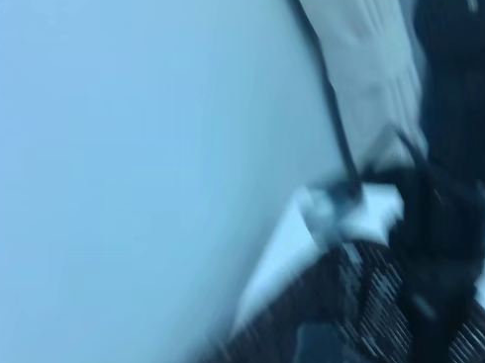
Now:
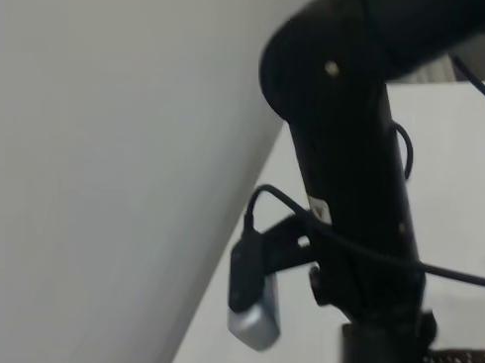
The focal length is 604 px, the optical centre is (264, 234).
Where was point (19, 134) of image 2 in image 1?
[29, 224]
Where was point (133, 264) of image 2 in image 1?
[127, 355]
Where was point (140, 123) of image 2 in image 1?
[145, 216]
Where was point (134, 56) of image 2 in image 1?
[144, 155]
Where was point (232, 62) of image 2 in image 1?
[236, 163]
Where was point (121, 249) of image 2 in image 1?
[116, 339]
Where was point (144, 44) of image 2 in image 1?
[154, 144]
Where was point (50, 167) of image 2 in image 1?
[56, 257]
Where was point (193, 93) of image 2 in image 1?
[197, 190]
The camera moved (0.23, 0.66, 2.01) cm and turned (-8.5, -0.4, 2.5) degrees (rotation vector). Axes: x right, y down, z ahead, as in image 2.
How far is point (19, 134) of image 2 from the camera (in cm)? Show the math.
In image 1: (29, 224)
Lens distortion: small
With the camera's turn undone = (29, 224) rotated by (8.5, 0.4, -2.5) degrees = (29, 144)
Disparity in x = 29 - 19 = 10 px
Pixels from centre = 29 - 264 = -235 px
Depth = (focal length * move right - pixels from centre * move ahead) / disparity = (604 * 0.23 - (-235) * 2.01) / 10 = (138.92 - (-472.35)) / 10 = 611.27 / 10 = 61.1 cm
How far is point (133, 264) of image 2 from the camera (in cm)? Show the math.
In image 1: (127, 355)
Lens distortion: small
With the camera's turn undone = (127, 355) rotated by (8.5, 0.4, -2.5) degrees = (137, 269)
Disparity in y = 269 - 264 = 5 px, too small to triangulate
Depth ≈ 79.6 cm
